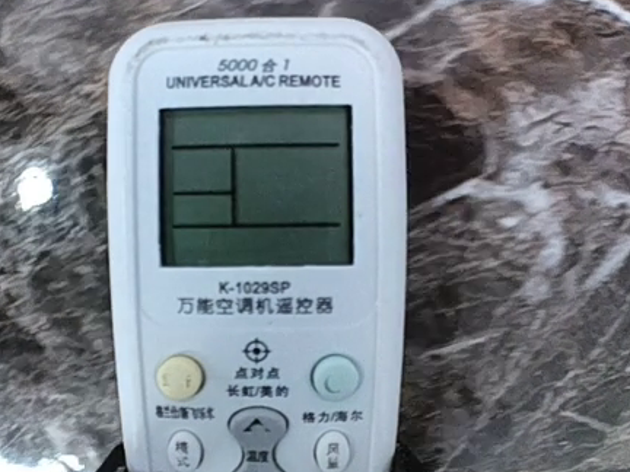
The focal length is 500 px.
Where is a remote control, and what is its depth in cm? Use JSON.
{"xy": [257, 273], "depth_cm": 7.7}
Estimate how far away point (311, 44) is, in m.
0.075
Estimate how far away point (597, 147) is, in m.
0.091
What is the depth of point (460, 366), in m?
0.097
